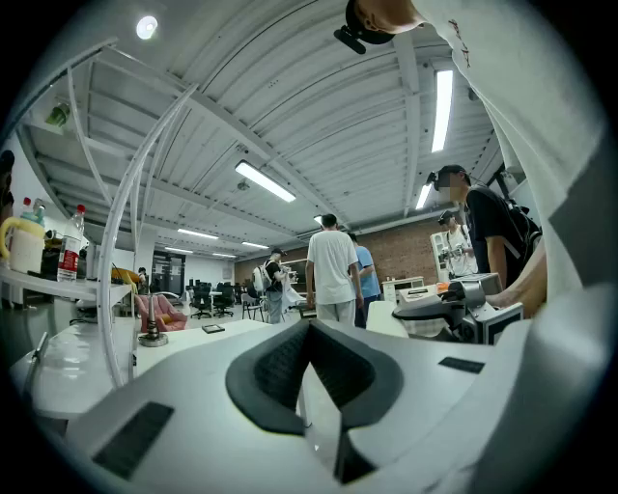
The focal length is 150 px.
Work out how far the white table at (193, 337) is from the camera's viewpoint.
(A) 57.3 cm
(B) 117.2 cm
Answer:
A
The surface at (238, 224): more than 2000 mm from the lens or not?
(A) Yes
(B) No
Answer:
A
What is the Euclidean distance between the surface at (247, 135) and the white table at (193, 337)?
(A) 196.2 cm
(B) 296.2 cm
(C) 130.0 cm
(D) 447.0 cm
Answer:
A
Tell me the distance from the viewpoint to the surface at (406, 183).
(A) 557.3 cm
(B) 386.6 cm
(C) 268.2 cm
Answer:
C
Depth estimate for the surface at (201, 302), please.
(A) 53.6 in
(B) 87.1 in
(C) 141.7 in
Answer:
C
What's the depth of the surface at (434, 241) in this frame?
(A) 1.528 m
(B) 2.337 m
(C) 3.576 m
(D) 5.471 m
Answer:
C
